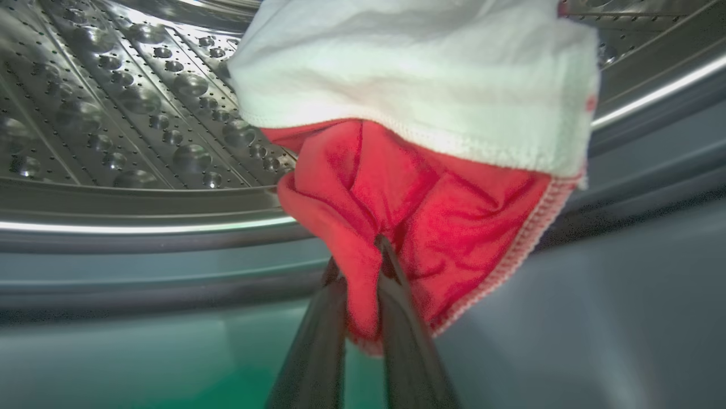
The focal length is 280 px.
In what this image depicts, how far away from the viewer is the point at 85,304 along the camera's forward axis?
10.8 centimetres

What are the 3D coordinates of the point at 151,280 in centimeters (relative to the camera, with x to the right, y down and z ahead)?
(-9.3, 3.6, 11.8)

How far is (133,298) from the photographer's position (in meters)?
0.11

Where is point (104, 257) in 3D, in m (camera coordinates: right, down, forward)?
(-0.117, 0.027, 0.121)

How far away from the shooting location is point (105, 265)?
119 millimetres

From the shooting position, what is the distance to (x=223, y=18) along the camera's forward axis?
0.27 metres

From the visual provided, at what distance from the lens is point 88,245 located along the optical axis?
0.394ft

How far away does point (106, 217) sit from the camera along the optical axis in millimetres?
131

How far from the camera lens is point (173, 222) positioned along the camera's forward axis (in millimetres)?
138

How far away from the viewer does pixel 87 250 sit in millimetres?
119

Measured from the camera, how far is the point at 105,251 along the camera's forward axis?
0.12 metres
